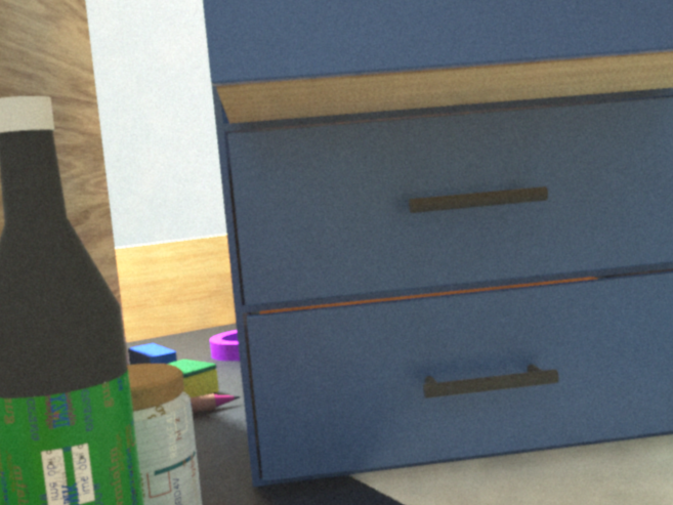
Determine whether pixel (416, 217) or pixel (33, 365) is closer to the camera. Pixel (33, 365)
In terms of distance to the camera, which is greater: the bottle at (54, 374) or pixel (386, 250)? Pixel (386, 250)
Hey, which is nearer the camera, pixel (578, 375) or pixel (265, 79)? Pixel (265, 79)
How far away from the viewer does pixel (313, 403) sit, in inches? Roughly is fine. 26 inches
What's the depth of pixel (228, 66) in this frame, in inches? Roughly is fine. 15 inches
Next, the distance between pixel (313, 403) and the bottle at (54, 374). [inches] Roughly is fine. 11 inches
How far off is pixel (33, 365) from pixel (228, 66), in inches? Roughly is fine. 7 inches
